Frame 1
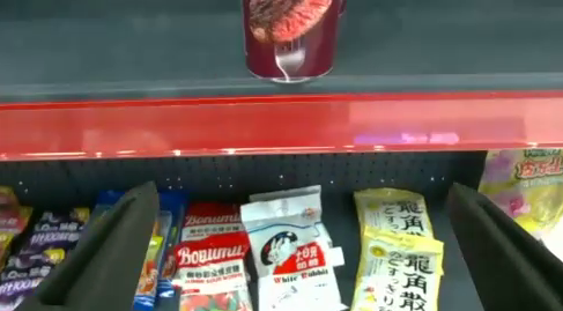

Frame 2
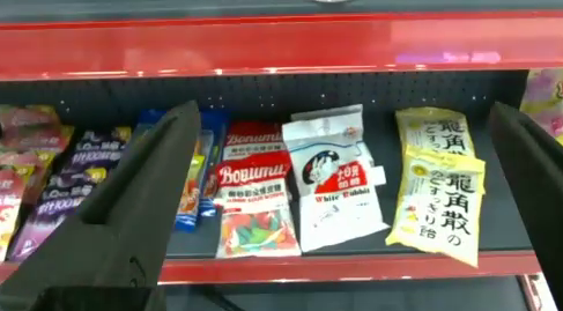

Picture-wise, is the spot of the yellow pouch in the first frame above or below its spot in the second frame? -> Below.
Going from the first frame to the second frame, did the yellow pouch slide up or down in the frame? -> Up.
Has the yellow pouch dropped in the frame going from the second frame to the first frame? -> Yes.
